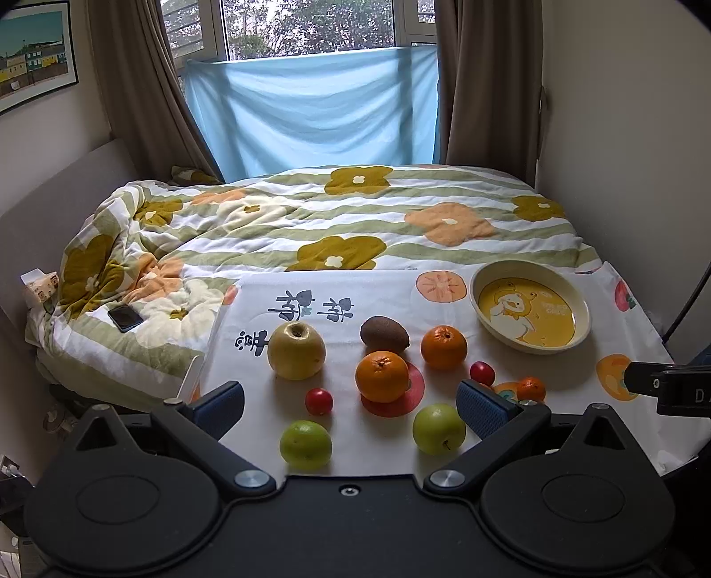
1. Can you tell how far the point at <226, 132> is from the camera?
60.3 inches.
2. Can you tell how far the point at <481, 305> is from the camera?
18.9 inches.
3. Can you tell how far the point at <332, 79> is from the camera?
54.2 inches.
4. Can you tell how far the point at <271, 196> is from the camera?
50.0 inches.
